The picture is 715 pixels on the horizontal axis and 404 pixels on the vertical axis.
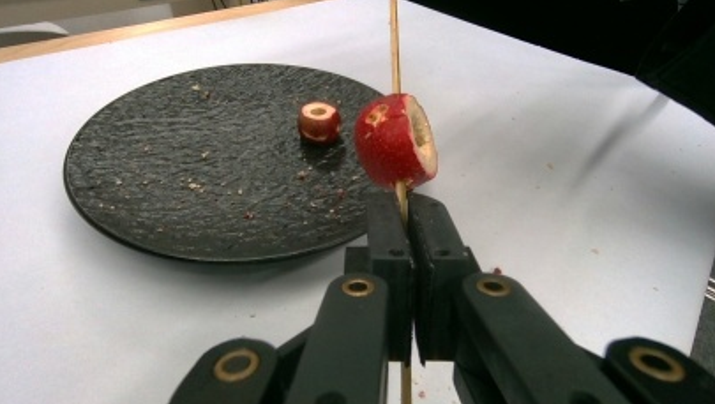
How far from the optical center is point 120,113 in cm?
24.9

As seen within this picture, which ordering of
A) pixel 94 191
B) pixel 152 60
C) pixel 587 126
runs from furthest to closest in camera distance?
pixel 152 60 → pixel 587 126 → pixel 94 191

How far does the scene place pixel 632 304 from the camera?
195 millimetres

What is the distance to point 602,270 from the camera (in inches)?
8.29

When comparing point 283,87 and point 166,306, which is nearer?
point 166,306

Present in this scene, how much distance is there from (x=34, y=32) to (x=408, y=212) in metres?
1.843

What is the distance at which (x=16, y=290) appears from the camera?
176 mm

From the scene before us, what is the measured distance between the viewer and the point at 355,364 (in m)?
0.054

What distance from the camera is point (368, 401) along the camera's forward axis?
0.048 meters

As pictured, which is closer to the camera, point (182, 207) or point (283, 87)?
point (182, 207)

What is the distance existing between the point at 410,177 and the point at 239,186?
0.397 ft

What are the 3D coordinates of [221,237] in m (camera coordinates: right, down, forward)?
(-0.066, 0.017, 0.186)

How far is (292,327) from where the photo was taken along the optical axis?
0.173 metres

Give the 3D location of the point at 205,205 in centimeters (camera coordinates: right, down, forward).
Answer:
(-8.2, 0.2, 20.8)

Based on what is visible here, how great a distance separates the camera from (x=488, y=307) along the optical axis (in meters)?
0.065

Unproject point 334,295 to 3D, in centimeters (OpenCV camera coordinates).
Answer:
(-0.4, 1.7, 7.0)

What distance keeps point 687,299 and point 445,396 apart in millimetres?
150

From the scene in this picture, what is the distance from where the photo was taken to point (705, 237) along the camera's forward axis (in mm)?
236

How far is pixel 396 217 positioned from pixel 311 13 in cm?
46.6

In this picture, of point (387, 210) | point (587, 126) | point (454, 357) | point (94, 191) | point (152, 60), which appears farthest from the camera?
point (152, 60)

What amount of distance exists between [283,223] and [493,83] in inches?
11.13

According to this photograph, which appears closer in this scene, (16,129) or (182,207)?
(182,207)

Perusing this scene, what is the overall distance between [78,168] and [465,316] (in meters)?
0.219
